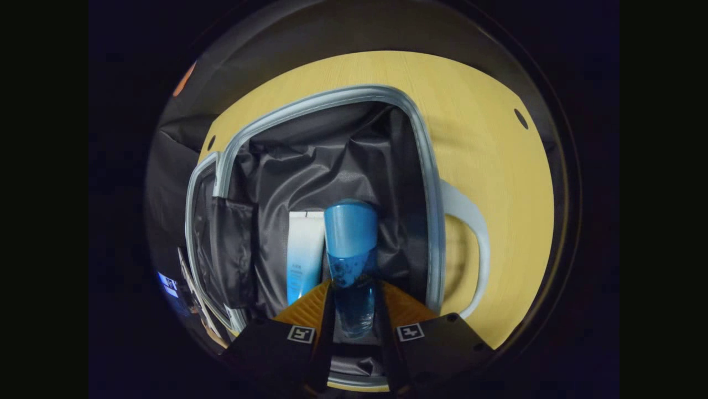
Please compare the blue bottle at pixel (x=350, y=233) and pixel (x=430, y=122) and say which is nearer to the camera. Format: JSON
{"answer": "blue bottle at pixel (x=350, y=233)"}
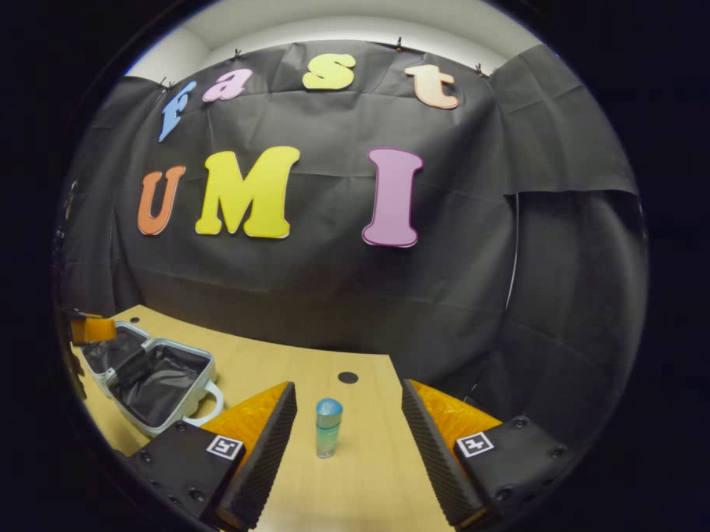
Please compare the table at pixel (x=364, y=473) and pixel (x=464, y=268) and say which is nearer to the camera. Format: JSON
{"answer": "table at pixel (x=364, y=473)"}
